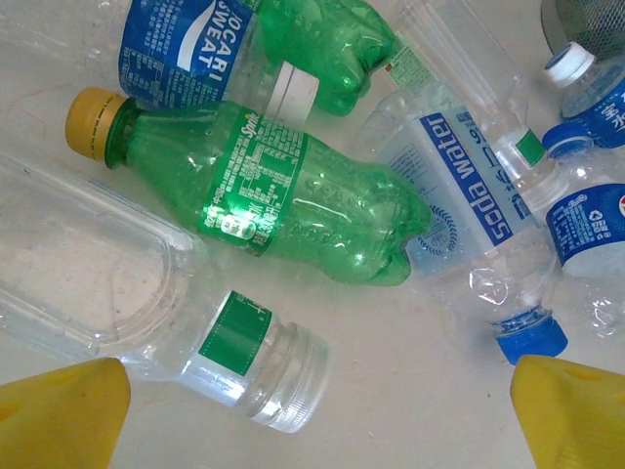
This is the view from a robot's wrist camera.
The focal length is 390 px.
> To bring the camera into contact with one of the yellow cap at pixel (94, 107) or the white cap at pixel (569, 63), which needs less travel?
the yellow cap
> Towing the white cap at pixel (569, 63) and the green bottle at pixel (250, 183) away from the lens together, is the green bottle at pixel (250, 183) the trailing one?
yes
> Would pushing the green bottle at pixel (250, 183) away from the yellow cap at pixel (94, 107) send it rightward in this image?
yes
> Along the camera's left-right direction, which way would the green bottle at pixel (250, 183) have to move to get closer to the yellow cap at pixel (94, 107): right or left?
left
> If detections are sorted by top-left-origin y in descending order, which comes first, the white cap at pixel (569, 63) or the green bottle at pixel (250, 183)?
the green bottle
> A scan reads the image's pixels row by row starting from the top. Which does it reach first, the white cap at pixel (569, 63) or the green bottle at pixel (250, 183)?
the white cap
